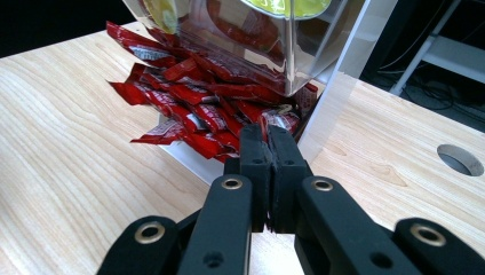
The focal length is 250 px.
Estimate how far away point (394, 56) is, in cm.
162.2
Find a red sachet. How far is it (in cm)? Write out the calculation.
Pixel: (167, 133)
Endpoints: (143, 143), (182, 126)
Apparent size = sqrt((182 - 143)**2 + (143 - 126)**2) = 43 px
Actual size ~ 2.6 cm
Depth = focal length * actual size / apparent size = 250 * 2.6 / 43 = 15.1 cm
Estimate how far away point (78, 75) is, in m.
0.333
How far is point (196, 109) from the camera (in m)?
0.153
